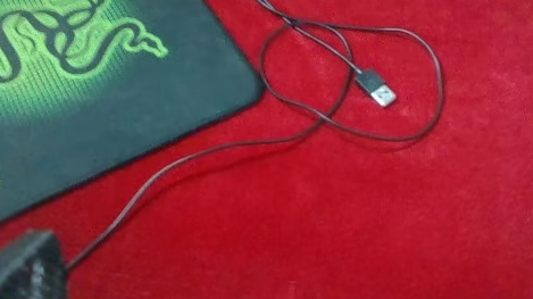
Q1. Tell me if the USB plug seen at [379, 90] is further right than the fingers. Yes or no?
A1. yes

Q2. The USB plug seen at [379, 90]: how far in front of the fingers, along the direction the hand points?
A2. About 339 mm, forward only.

